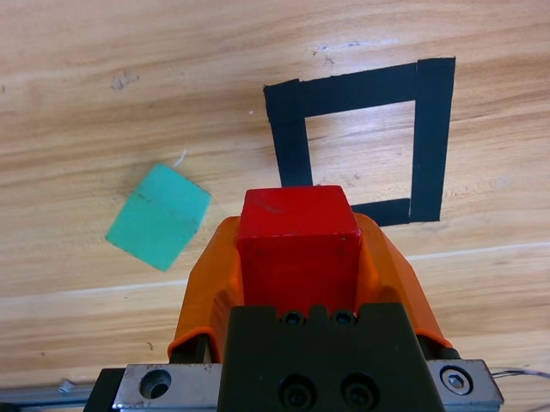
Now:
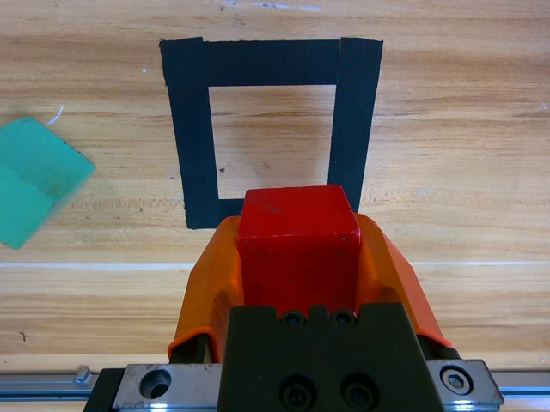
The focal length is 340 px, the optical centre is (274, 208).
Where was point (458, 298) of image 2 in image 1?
[545, 276]
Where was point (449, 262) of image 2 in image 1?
[533, 243]
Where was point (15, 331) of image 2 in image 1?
[143, 342]
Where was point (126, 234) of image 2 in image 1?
hidden
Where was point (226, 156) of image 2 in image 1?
[321, 173]
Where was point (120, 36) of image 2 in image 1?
[232, 88]
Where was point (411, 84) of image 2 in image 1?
[483, 89]
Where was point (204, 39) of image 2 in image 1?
[300, 80]
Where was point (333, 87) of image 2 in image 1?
[413, 102]
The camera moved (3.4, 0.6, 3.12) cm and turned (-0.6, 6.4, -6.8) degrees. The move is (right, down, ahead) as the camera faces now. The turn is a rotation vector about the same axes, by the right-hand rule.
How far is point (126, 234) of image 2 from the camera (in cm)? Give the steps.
In image 1: hidden, so can't triangulate
Depth ≈ 20.7 cm
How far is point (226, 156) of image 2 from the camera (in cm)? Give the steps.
In image 1: (321, 173)
Lens distortion: small
Without the rotation = (321, 173) rotated by (0.6, -6.4, 6.8) degrees = (287, 173)
Parallax in x = 287 - 226 = 61 px
Pixels from centre = 287 - 274 = 13 px
Depth = (focal length * move right - pixels from centre * move ahead) / parallax = (340 * 3.4 - 13 * 3.12) / 61 = (1156 - 40.56) / 61 = 1115.44 / 61 = 18.3 cm
